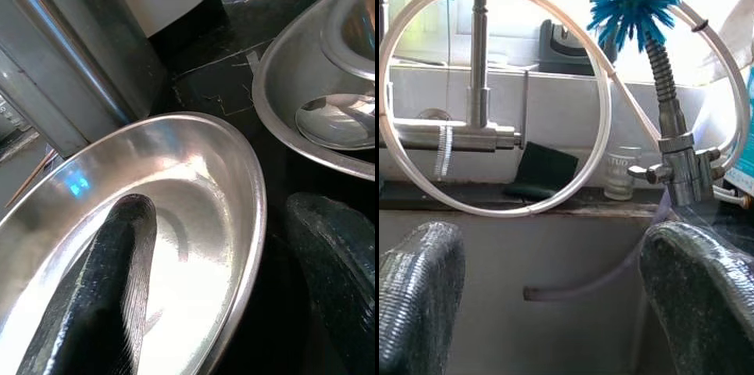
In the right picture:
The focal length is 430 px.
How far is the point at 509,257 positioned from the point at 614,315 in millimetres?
144

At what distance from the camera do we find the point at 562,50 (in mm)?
499

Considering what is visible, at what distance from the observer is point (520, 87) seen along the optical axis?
44.4 cm

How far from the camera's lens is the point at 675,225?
3.80 inches

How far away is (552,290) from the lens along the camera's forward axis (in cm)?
47.0

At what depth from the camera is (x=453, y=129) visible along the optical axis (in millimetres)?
413

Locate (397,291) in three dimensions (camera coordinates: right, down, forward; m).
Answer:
(-0.026, 0.016, 0.063)

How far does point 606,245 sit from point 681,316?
1.262 ft

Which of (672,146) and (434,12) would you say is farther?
(434,12)

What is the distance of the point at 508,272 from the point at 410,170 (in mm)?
153

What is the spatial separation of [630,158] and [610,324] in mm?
195

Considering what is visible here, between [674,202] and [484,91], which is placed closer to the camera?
[674,202]

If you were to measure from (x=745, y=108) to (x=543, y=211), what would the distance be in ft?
0.675

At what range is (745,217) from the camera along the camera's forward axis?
44.3cm

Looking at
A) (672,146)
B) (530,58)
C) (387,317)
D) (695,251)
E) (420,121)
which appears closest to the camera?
(387,317)

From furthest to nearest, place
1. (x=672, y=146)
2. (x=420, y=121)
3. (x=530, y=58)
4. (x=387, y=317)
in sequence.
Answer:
(x=530, y=58) → (x=420, y=121) → (x=672, y=146) → (x=387, y=317)

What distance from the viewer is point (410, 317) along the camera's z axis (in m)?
0.060

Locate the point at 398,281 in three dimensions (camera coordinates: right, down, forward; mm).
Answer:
(-27, 15, 65)

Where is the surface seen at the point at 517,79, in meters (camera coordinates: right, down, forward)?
(-0.051, -0.113, 0.442)

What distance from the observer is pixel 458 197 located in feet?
1.416

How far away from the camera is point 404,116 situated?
0.445 metres

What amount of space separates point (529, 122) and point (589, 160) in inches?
3.09

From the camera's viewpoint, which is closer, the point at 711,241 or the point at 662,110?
the point at 711,241
